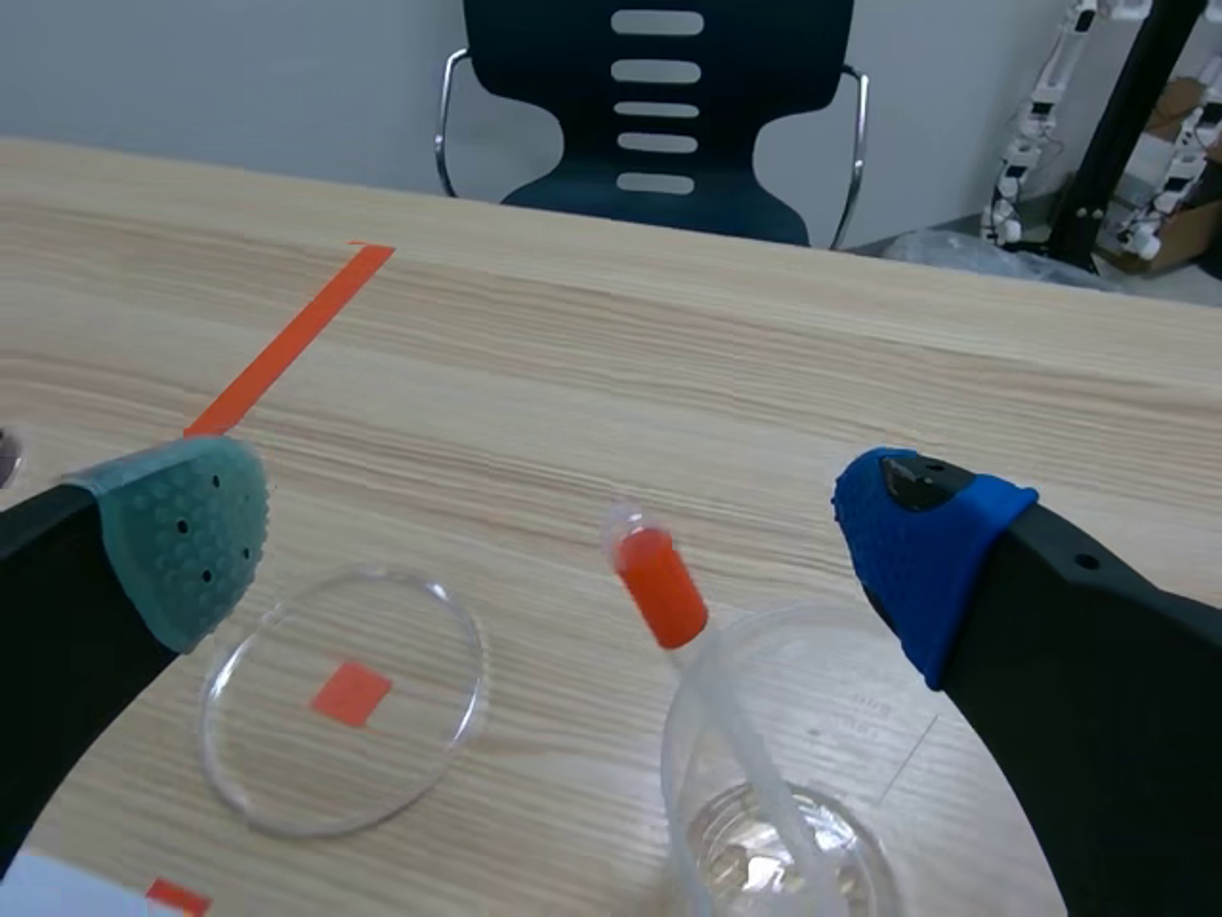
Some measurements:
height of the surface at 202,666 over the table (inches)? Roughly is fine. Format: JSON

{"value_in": 0}

